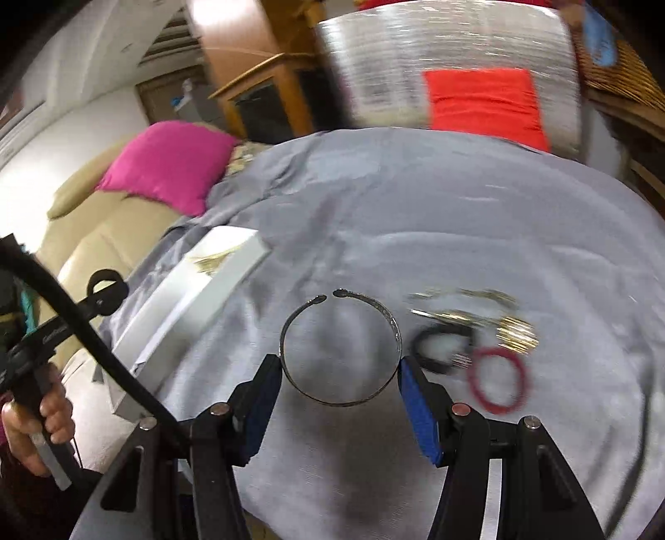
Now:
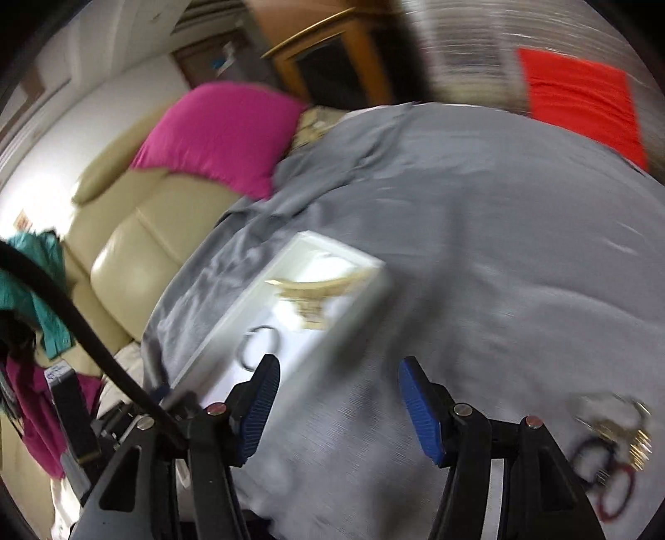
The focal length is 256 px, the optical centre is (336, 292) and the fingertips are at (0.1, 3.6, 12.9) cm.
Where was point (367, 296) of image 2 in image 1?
[245, 253]
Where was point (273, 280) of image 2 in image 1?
[191, 258]
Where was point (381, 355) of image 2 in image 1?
[250, 287]
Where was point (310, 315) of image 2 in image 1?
[210, 274]
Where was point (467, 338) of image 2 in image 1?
[315, 273]
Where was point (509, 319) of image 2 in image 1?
[353, 259]
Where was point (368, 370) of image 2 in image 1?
[238, 296]
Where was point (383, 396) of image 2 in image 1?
[246, 311]
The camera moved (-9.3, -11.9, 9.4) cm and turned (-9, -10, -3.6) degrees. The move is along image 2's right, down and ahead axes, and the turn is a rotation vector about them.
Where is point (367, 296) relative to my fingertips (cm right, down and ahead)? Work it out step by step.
In image 1: (245, 253)
Lens distortion: small
With the camera's turn undone = (245, 253) rotated by (9, 10, 3.6) degrees = (294, 209)
Parallax in y = 209 - 296 = -87 px
Pixels from centre = 209 - 292 = -83 px
Depth = (focal length × move down - pixels from centre × move ahead) / parallax = (256 × (-11.9) - (-83) × 9.4) / (-87) = (-3046.4 - (-780.2)) / (-87) = -2266.2 / (-87) = 26.0 cm
Right of the camera = (x - centre x) × depth / focal length = (367 - 336) × 26.0 / 256 = 3.1 cm
Down from the camera = (y - centre y) × depth / focal length = (296 - 292) × 26.0 / 256 = 0.4 cm
Offset = (right, down, depth) - fingertips = (3.1, 0.4, 26.0) - (0.1, 3.6, 12.9) = (3.0, -3.2, 13.1) cm
Between the fingers? no
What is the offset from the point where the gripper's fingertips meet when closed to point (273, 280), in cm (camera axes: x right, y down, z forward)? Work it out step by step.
In image 1: (191, 258)
Lens distortion: too large to triangulate
Depth ≈ 31.9 cm
Right of the camera ≈ -8.1 cm
Down from the camera ≈ -1.6 cm
Offset = (right, down, depth) - fingertips = (-8.1, -1.6, 31.9) - (0.1, 3.6, 12.9) = (-8.2, -5.2, 19.0) cm
Between the fingers? no
